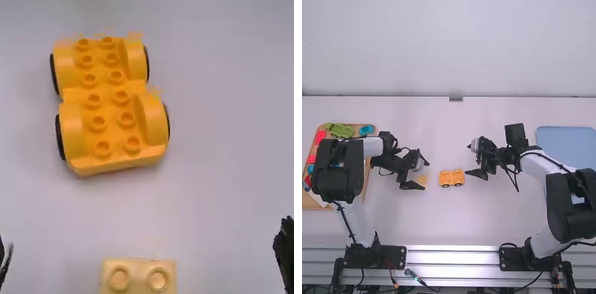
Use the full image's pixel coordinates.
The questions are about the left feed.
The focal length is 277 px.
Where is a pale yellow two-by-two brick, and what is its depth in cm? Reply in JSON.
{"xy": [138, 285], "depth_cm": 11.4}
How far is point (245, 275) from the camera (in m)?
0.137
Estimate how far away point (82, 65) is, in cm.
16.8
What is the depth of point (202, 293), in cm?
13.2
